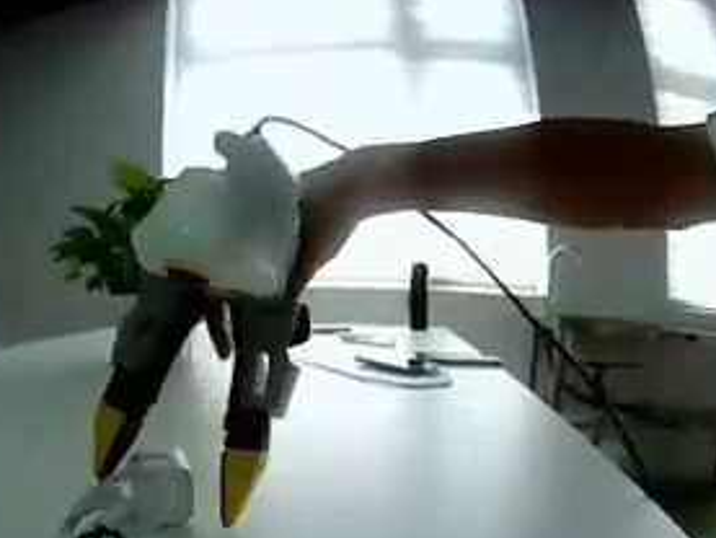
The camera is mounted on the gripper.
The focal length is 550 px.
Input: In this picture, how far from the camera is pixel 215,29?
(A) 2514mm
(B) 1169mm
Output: (A)
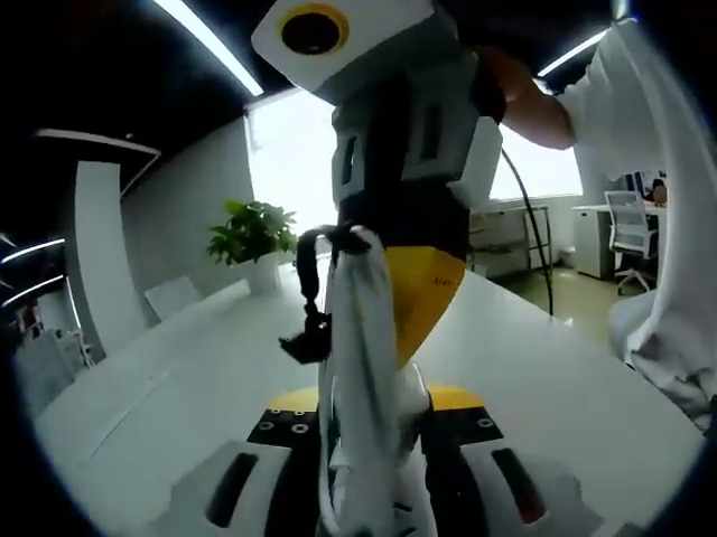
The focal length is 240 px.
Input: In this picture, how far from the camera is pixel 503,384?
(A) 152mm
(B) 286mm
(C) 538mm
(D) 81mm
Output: (A)
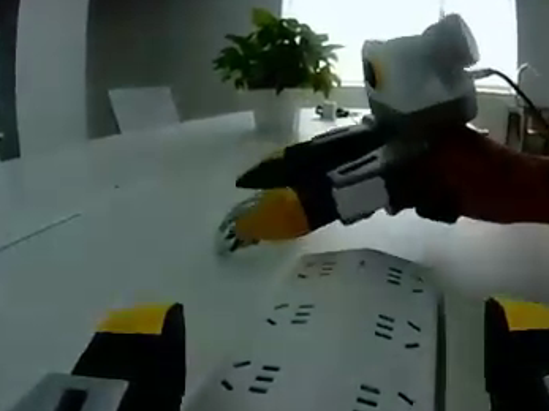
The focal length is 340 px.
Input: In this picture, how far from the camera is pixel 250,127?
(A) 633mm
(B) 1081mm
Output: (B)
